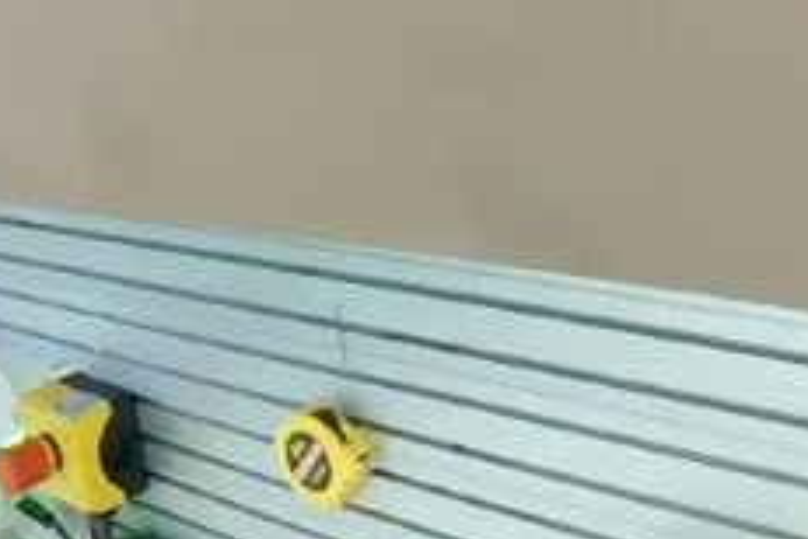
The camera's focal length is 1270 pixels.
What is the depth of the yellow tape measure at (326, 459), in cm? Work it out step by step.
True size ≈ 6.2 cm
Edges: (286, 420), (358, 491)
Size in the image = √((358 - 286)² + (491 - 420)²) = 101 px
Distance = focal length · true size / size in the image = 1270 · 6.2 / 101 = 78.0 cm
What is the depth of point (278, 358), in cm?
78.2
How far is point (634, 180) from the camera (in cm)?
40.6
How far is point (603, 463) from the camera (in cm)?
63.3
